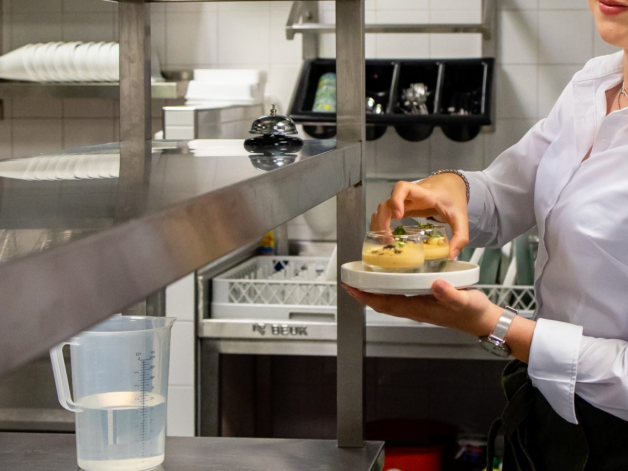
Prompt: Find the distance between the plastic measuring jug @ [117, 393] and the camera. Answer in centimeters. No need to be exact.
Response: Depth: 247cm.

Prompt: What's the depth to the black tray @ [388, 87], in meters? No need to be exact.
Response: 4.38m.

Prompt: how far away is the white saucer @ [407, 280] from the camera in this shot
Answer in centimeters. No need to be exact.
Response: About 245cm from the camera.

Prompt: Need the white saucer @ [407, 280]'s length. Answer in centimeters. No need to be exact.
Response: I make the white saucer @ [407, 280] about 19cm.

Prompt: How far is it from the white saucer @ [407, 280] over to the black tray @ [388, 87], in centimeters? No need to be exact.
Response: That's roughly 197cm.

